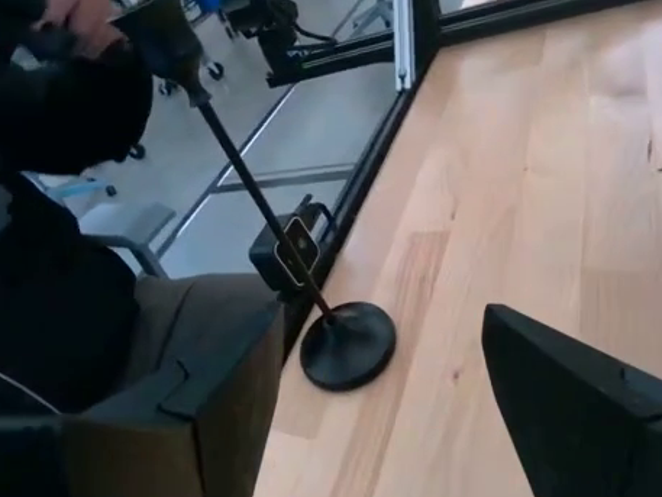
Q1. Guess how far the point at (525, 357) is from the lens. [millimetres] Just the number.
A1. 85

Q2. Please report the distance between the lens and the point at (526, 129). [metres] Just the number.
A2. 0.423

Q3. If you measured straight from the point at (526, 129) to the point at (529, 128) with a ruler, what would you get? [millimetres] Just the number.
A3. 3

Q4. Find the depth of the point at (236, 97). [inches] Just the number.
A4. 134.4

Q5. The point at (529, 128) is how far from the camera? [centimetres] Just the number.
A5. 42.0

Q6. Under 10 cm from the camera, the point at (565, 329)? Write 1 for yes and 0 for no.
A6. 0

